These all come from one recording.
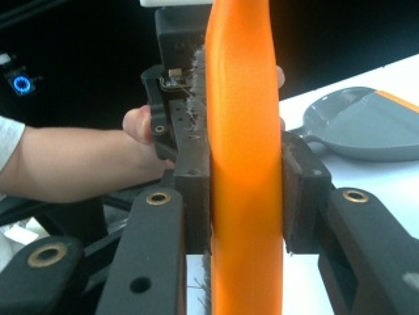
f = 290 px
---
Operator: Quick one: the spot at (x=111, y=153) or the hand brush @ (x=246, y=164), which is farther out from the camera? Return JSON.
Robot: {"estimate": "spot at (x=111, y=153)"}
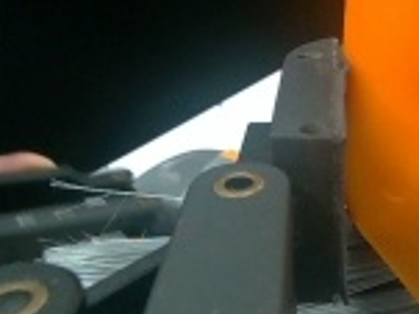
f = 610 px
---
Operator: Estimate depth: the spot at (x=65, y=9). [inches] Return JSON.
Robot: {"estimate_in": 43.4}
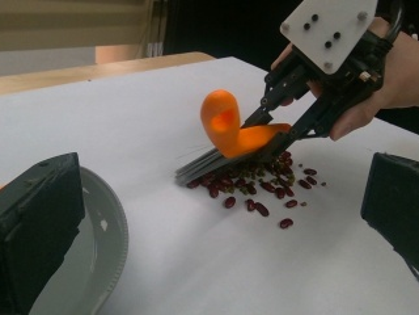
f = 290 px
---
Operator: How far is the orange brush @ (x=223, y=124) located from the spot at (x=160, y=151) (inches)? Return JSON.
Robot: {"estimate_in": 4.7}
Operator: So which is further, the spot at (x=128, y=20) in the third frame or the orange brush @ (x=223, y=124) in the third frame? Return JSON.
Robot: {"estimate": "spot at (x=128, y=20) in the third frame"}
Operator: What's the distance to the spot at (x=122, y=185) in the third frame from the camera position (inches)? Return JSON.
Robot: {"estimate_in": 10.3}
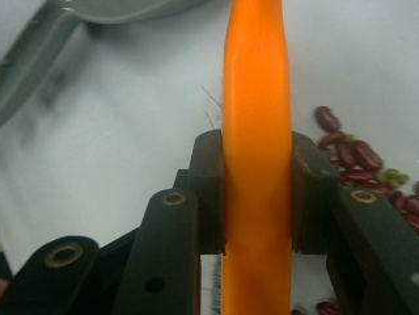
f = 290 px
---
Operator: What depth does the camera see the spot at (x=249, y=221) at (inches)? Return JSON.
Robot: {"estimate_in": 3.1}
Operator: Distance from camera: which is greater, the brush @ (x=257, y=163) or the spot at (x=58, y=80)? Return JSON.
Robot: {"estimate": "spot at (x=58, y=80)"}
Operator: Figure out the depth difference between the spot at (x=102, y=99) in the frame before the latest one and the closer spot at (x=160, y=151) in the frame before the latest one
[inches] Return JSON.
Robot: {"estimate_in": 2.8}
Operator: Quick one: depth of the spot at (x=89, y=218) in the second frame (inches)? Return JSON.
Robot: {"estimate_in": 7.6}
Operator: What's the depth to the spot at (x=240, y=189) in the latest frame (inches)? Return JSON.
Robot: {"estimate_in": 3.0}
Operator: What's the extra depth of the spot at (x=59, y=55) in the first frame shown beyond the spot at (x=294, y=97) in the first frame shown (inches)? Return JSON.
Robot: {"estimate_in": 19.6}
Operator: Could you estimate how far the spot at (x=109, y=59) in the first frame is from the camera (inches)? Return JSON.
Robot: {"estimate_in": 39.9}
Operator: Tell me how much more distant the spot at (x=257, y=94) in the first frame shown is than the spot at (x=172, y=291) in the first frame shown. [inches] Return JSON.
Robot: {"estimate_in": 1.3}
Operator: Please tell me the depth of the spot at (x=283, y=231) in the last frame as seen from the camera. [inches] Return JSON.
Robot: {"estimate_in": 3.1}
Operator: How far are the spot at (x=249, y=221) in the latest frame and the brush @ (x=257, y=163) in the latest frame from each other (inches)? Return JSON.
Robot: {"estimate_in": 0.6}
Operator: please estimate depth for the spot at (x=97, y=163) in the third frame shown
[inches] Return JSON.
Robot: {"estimate_in": 11.0}
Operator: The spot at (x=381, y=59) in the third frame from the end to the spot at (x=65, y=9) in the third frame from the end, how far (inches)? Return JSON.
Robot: {"estimate_in": 42.4}
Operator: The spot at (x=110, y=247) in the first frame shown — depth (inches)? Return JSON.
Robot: {"estimate_in": 2.9}
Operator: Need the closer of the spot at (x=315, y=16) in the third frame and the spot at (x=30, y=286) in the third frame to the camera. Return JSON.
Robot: {"estimate": "spot at (x=30, y=286) in the third frame"}
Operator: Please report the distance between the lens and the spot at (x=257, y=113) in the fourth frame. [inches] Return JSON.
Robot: {"estimate_in": 2.9}
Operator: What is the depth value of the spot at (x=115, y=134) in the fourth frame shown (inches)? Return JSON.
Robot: {"estimate_in": 7.8}
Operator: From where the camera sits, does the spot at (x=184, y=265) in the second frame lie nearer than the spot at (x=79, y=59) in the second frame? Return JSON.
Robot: {"estimate": true}
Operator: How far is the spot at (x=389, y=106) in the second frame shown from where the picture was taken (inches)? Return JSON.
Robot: {"estimate_in": 3.5}
